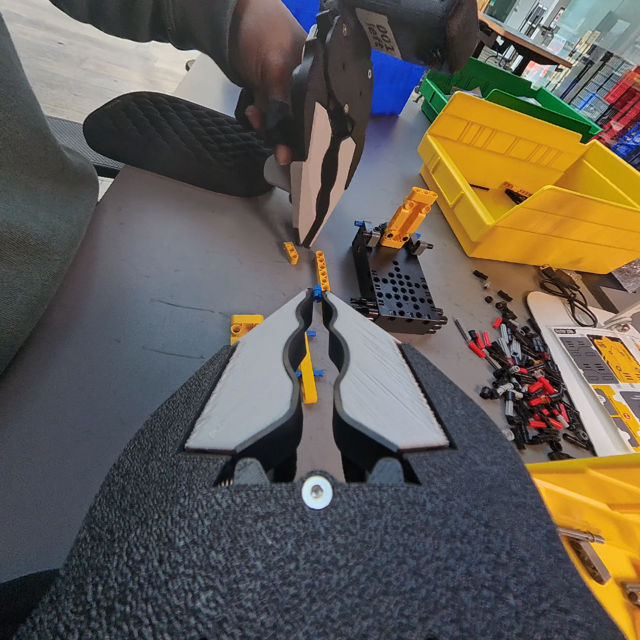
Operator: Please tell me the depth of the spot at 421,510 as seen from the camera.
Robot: The camera is separated from the spot at 421,510 by 49 millimeters.
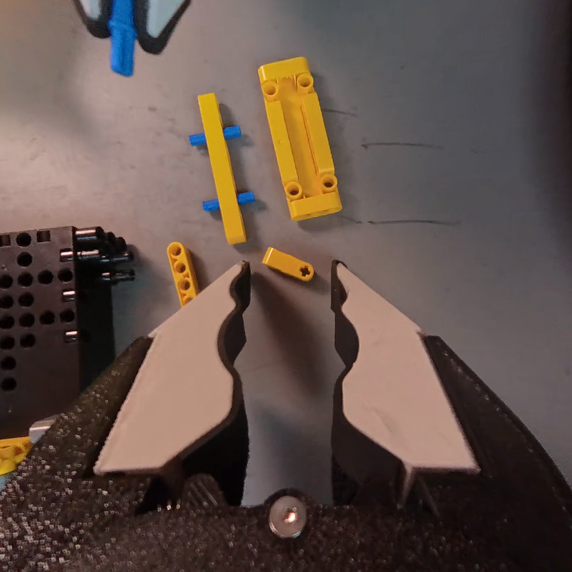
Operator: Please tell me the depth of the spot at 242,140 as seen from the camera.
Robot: The camera is separated from the spot at 242,140 by 166 millimeters.
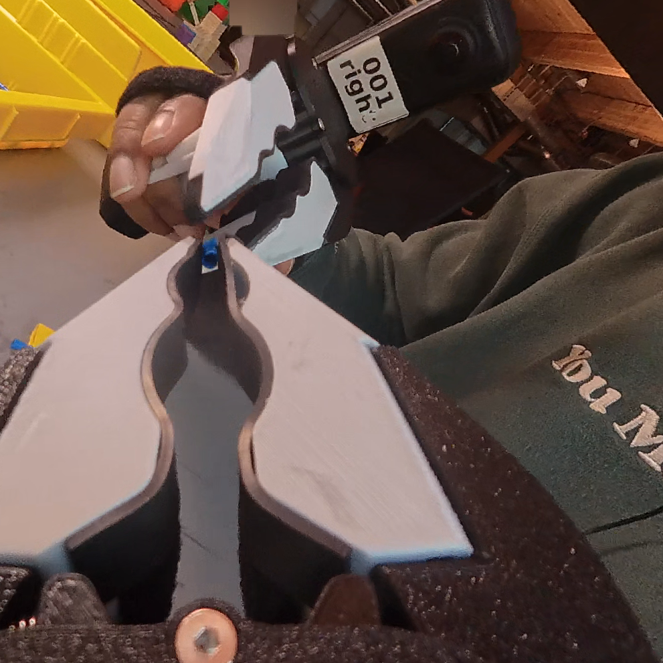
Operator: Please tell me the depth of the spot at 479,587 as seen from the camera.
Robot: The camera is separated from the spot at 479,587 by 67 millimeters.
